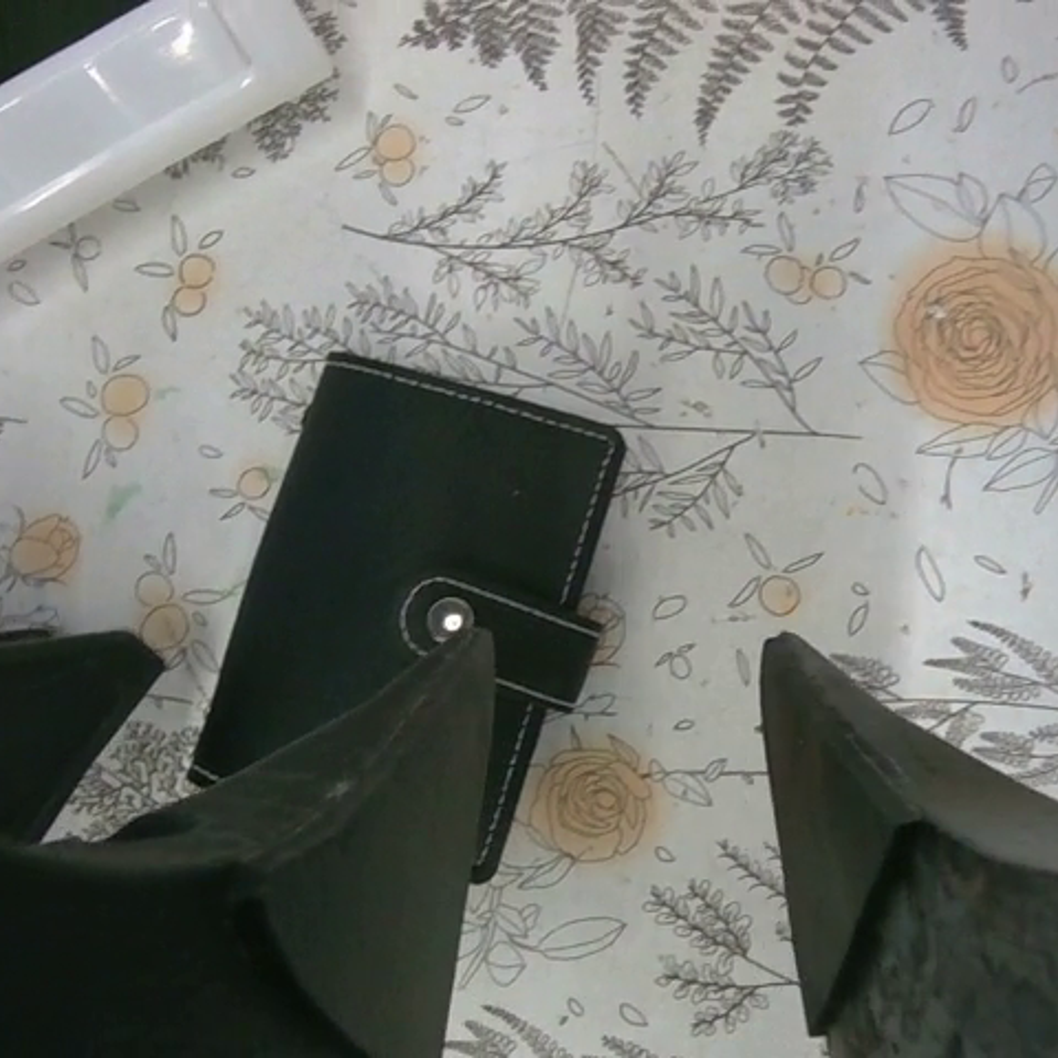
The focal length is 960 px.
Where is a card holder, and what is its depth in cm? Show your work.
Location: (415, 552)
Edge pixels: (254, 558), (587, 669)
Size in pixels = sqrt((587 - 254)**2 + (669 - 558)**2) = 351 px
Physical size ~ 8.2 cm
Depth = focal length * physical size / size in pixels = 960 * 8.2 / 351 = 22.4 cm
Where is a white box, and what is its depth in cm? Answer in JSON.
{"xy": [62, 122], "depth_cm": 20.7}
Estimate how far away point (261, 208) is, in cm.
24.3
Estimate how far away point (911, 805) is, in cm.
8.0
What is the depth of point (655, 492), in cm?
22.5
